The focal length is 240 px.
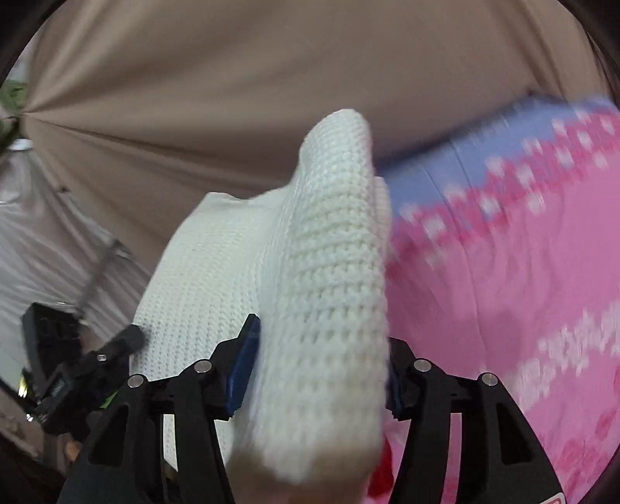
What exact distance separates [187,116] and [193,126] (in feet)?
0.097

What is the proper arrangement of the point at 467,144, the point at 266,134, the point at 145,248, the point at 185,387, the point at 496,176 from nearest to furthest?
the point at 185,387
the point at 496,176
the point at 467,144
the point at 266,134
the point at 145,248

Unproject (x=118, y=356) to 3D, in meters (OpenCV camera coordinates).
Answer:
(-0.128, 0.062, 0.111)

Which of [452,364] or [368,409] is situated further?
[452,364]

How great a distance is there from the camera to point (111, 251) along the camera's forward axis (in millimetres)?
742

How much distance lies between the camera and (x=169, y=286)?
146 millimetres

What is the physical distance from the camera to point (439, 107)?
1.129ft

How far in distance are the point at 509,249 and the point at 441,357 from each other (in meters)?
0.162

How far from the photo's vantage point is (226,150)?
1.654 feet

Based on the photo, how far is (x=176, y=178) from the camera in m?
0.577

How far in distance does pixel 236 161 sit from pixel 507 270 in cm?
59.8

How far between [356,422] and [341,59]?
466mm

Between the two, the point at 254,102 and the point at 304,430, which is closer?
the point at 304,430

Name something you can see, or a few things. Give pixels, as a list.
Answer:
- blue band [465, 163]

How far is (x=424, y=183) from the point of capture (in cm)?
38.0

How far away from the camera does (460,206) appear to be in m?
0.308

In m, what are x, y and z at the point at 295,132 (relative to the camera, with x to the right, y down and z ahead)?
(-0.034, -0.277, 0.455)

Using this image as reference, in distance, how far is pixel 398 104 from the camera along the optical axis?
36.6cm
